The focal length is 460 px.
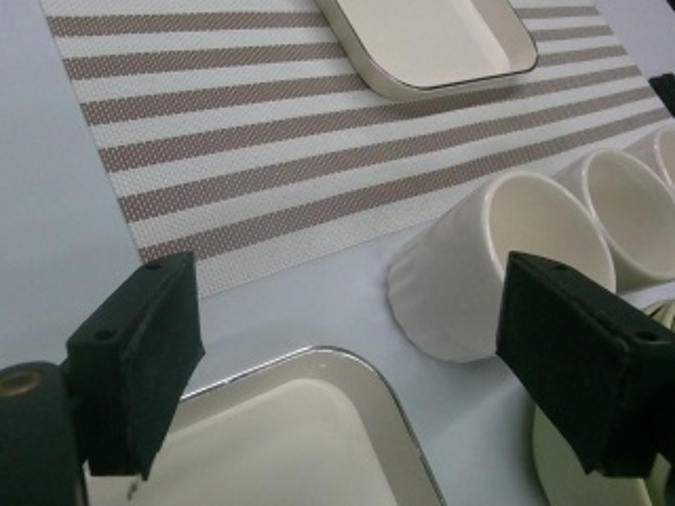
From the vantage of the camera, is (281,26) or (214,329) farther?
(281,26)

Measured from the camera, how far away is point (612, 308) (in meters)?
0.080

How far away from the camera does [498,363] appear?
8.85 inches

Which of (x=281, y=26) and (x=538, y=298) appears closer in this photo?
(x=538, y=298)

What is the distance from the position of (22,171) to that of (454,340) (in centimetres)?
17.5

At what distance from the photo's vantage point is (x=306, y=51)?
24.8cm

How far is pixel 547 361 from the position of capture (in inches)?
3.53

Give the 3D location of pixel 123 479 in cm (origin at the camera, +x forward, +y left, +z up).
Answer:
(13.2, 6.4, -6.8)

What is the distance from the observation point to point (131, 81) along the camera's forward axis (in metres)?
0.193

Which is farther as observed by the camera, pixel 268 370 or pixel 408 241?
pixel 408 241

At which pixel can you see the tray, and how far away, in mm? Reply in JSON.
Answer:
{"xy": [300, 443], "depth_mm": 166}

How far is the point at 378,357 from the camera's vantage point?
0.197 metres

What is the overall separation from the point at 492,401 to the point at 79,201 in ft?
0.642

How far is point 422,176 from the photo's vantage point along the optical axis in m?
0.250

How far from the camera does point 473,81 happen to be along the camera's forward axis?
27.1cm

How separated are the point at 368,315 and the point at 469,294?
5.2cm

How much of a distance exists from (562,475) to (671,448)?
13.5 centimetres

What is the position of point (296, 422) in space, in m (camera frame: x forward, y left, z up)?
(0.168, 0.015, -0.063)
